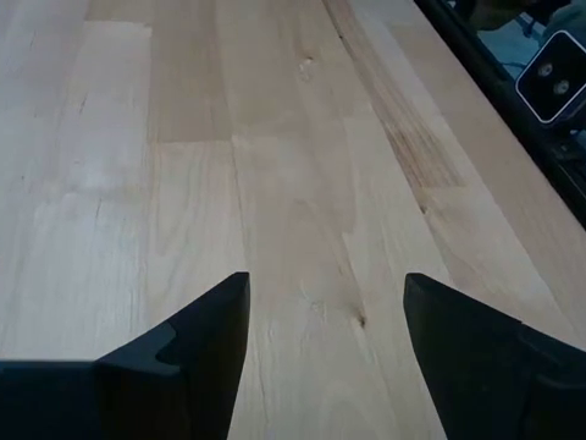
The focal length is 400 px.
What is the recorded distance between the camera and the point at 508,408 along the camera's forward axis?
0.210 feet

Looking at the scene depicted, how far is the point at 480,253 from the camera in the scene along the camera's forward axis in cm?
19.5

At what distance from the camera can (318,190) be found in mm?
206

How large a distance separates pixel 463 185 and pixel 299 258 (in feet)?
0.355

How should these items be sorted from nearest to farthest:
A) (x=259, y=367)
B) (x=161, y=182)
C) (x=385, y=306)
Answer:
(x=259, y=367) → (x=385, y=306) → (x=161, y=182)

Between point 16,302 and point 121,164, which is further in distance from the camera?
point 121,164

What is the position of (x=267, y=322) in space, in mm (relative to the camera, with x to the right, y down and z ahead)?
(-10, 41, 158)

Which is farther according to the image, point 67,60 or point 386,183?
point 67,60

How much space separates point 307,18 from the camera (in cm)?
31.5

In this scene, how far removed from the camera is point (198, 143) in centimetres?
21.4

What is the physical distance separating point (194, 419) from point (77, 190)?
0.156m

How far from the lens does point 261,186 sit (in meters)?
0.201

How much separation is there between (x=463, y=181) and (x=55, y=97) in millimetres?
236

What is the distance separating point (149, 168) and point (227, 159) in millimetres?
40

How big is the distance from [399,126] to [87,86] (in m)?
0.190

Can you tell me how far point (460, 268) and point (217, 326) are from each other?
14.8cm

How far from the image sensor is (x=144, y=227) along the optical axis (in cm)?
17.7

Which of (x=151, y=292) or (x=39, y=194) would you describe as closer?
(x=151, y=292)

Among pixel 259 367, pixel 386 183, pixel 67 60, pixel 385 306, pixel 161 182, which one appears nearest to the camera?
pixel 259 367

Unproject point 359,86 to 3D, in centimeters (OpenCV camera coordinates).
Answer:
(4.4, -9.0, 26.8)

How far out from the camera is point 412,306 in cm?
10.1

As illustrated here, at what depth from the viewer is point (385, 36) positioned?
0.315m

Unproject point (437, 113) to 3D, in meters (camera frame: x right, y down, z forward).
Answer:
(0.094, -0.070, 0.261)
